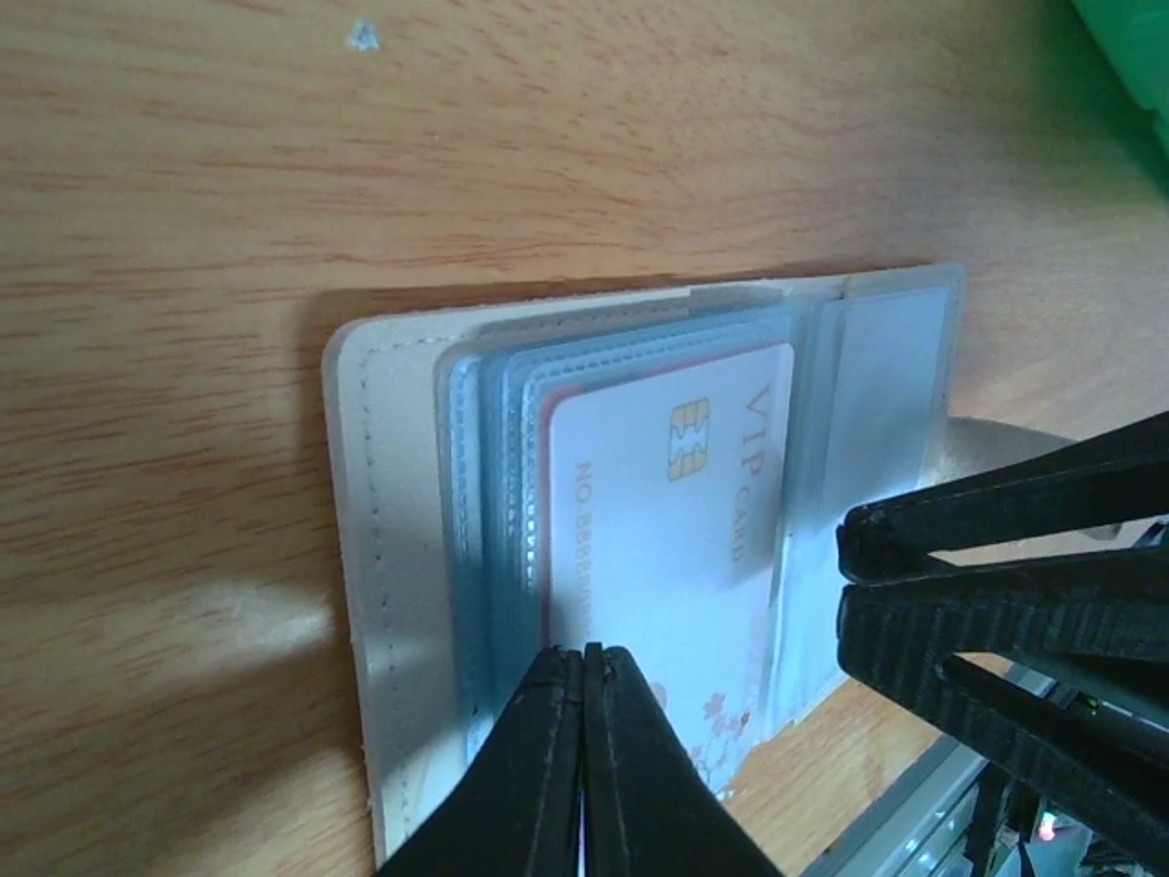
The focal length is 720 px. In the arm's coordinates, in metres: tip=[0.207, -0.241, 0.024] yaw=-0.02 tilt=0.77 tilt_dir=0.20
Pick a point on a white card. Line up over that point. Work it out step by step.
White card: at (667, 530)
Going straight down, the gripper lands at: (563, 673)
Gap right in the picture ≈ 0.020 m
Gap up in the picture ≈ 0.015 m
Picture right, in the arm's axes = (cos(yaw), sin(yaw)) = (cos(-0.02), sin(-0.02)) = (1.000, -0.020)
Picture up, in the arm's axes = (-sin(yaw), cos(yaw)) = (0.020, 1.000)
Move = gap right * picture right + gap up * picture up = 0.020 * (1.000, -0.020) + 0.015 * (0.020, 1.000) = (0.020, 0.015) m
Target = tip + move = (0.207, -0.241) + (0.020, 0.015) = (0.227, -0.226) m
Length of the move = sqrt(0.020^2 + 0.015^2) = 0.025 m
Lined up before the move (within 0.02 m)? 0.025 >= 0.02, so no
